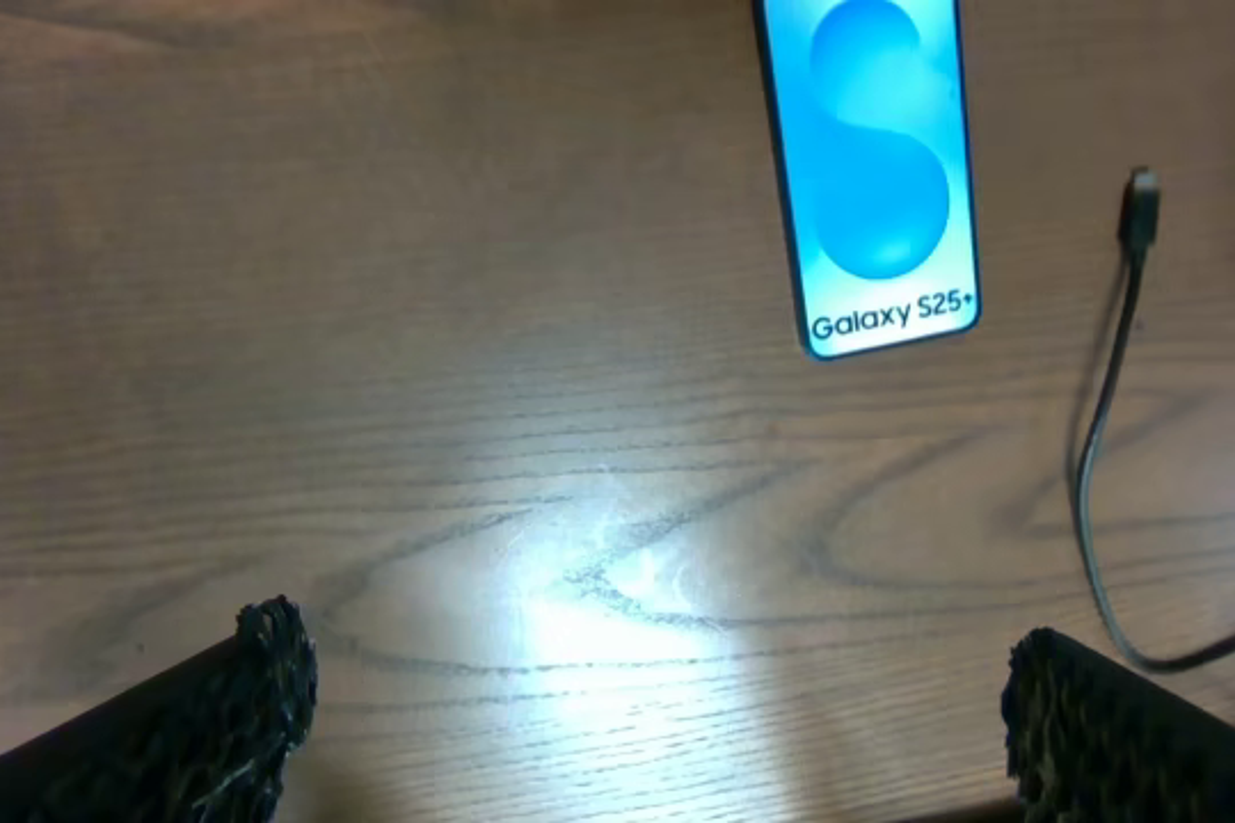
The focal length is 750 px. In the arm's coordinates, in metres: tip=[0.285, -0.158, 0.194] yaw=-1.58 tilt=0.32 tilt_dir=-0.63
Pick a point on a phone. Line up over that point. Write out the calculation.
Phone: at (861, 56)
Going straight down, the gripper lands at: (560, 395)
Error right in the picture ≈ 0.111 m
Error up in the picture ≈ 0.127 m
Picture right, in the arm's axes = (cos(yaw), sin(yaw)) = (cos(-1.58), sin(-1.58)) = (-0.009, -1.000)
Picture up, in the arm's axes = (-sin(yaw), cos(yaw)) = (1.000, -0.009)
Move = error right × picture right + error up × picture up = 0.111 × (-0.009, -1.000) + 0.127 × (1.000, -0.009) = (0.126, -0.112) m
Target = tip + move = (0.285, -0.158) + (0.126, -0.112) = (0.411, -0.270) m
Distance to move = √(0.126² + (-0.112)²) = 0.169 m
Lined up to begin with (within 0.02 m)? 0.169 ≥ 0.02, so no
